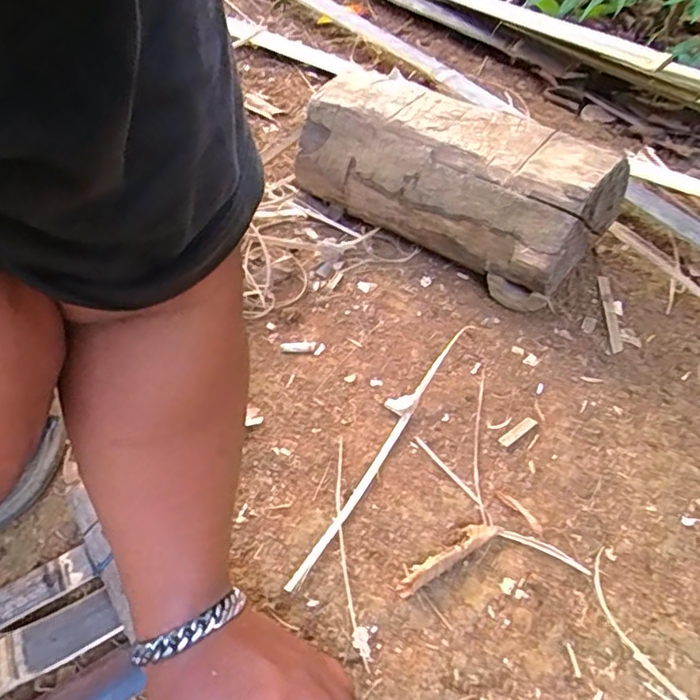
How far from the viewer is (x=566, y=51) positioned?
843mm

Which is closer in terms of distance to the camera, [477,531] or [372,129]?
[477,531]

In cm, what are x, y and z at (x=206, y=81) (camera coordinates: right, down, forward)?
(-4.6, -8.6, 18.5)

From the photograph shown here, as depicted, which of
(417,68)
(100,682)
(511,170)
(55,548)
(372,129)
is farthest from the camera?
(417,68)

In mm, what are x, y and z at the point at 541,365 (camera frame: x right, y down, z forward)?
(168, 14, 505)

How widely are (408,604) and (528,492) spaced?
12.2 centimetres

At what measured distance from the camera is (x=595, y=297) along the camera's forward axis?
1.812ft

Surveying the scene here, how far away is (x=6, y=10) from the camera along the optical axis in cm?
12.6

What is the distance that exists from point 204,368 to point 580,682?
0.306 m

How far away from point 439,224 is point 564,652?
0.354m

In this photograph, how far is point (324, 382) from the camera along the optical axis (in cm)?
50.2

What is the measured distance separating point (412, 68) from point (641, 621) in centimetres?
72.5

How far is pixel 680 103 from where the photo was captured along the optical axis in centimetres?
81.5

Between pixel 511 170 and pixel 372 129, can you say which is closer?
pixel 511 170

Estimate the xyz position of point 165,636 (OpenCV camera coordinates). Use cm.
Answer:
(-10.0, 15.6, 31.3)

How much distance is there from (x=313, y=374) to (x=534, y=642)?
264 millimetres

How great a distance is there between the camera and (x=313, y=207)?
24.21 inches

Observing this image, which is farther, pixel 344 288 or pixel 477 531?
pixel 344 288

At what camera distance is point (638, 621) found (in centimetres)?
37.4

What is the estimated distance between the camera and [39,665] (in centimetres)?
36.2

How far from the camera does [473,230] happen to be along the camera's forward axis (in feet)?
1.674

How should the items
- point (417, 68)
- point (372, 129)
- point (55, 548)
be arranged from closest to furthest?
1. point (55, 548)
2. point (372, 129)
3. point (417, 68)

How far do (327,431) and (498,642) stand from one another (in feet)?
0.638
